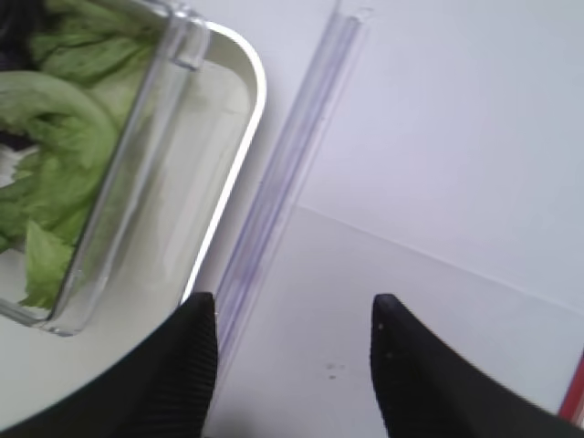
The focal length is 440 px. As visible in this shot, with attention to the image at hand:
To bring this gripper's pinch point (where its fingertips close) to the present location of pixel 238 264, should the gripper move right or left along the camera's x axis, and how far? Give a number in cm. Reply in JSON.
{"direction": "left", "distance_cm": 2.7}

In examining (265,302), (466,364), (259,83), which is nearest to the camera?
(466,364)

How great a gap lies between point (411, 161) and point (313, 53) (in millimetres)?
70

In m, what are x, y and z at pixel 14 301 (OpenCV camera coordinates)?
(-0.142, 0.049, 0.228)

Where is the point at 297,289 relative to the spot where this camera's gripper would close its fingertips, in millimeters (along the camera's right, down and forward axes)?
(1, 8, 98)

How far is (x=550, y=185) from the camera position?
0.680ft

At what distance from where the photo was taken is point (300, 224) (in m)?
0.22

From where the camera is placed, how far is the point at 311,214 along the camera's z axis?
21.7 centimetres

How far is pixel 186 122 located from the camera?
220mm

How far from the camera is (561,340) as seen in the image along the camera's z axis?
207 mm

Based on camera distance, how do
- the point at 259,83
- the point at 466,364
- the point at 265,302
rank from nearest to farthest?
the point at 466,364
the point at 259,83
the point at 265,302

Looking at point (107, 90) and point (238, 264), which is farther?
point (238, 264)

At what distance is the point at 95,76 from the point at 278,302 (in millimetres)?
133

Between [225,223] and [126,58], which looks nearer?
[126,58]

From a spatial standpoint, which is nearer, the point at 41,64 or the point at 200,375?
the point at 200,375

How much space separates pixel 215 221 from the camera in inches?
8.04

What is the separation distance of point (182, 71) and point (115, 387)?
141 millimetres

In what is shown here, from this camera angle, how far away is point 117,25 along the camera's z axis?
19.9 centimetres

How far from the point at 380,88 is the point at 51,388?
0.726 ft

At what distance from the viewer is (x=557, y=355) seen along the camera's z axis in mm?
207

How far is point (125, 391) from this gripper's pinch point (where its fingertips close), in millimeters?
54

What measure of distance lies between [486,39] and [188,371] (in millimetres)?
196

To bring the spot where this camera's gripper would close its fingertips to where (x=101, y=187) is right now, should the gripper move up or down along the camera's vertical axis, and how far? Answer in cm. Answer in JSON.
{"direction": "up", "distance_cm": 4.0}

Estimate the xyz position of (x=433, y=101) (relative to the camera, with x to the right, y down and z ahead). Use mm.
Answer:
(66, -49, 211)

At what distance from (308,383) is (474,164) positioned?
0.430 feet

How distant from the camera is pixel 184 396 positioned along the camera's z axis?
91 millimetres

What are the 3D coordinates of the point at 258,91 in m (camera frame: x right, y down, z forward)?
(-0.016, -0.050, 0.197)
